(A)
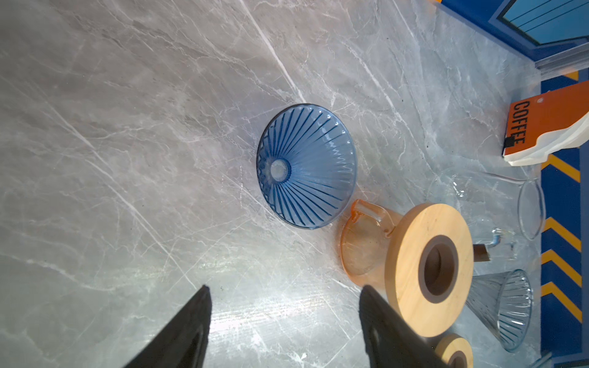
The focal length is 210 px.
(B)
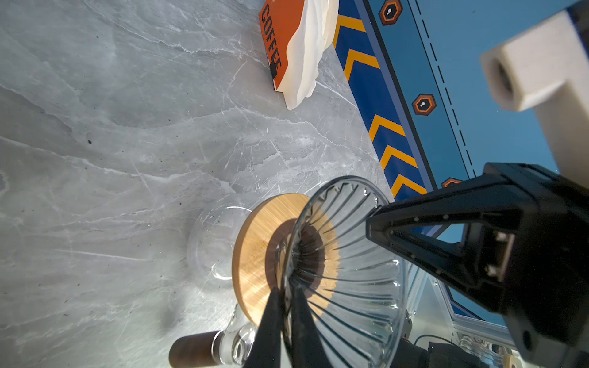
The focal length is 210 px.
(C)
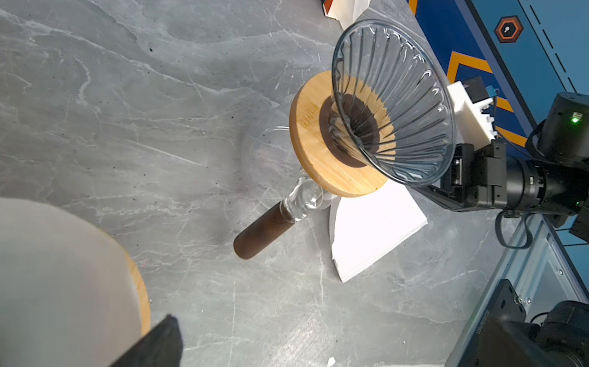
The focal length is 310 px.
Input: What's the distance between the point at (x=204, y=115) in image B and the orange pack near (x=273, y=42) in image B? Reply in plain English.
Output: The vector from the point at (x=204, y=115) in image B to the orange pack near (x=273, y=42) in image B has a length of 16.1 cm.
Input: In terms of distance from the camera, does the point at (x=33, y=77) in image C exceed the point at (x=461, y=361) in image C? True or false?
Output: False.
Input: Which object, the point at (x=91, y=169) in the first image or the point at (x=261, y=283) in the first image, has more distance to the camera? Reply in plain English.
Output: As for the point at (x=91, y=169) in the first image and the point at (x=261, y=283) in the first image, the farther away is the point at (x=261, y=283) in the first image.
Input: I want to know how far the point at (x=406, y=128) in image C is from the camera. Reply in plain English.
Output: The point at (x=406, y=128) in image C is at a depth of 23.6 cm.
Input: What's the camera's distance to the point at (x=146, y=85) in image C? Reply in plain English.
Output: The distance from the camera to the point at (x=146, y=85) in image C is 30.4 cm.
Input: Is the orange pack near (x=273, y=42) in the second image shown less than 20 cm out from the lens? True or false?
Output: False.
